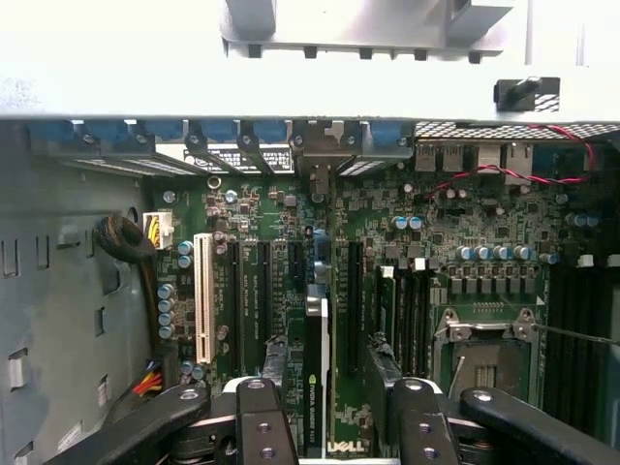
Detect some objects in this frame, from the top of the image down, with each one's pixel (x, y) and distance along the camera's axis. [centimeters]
- blue capacitor: [573, 219], 26.0 cm
- blue capacitor: [592, 221], 26.1 cm
- blue capacitor: [415, 223], 25.5 cm
- blue capacitor: [400, 223], 25.4 cm
- black cable bundle: [116, 234], 19.6 cm
- blue capacitor: [185, 248], 25.2 cm
- blue capacitor: [462, 252], 25.6 cm
- blue capacitor: [499, 252], 25.8 cm
- blue capacitor: [481, 253], 25.6 cm
- blue capacitor: [524, 253], 25.8 cm
- blue capacitor: [549, 258], 26.0 cm
- blue capacitor: [184, 262], 25.3 cm
- green computer motherboard: [453, 280], 26.1 cm
- blue capacitor: [165, 292], 25.4 cm
- blue capacitor: [165, 305], 25.4 cm
- blue capacitor: [165, 319], 25.5 cm
- blue capacitor: [165, 332], 25.5 cm
- blue capacitor: [187, 366], 25.8 cm
- blue capacitor: [198, 372], 26.0 cm

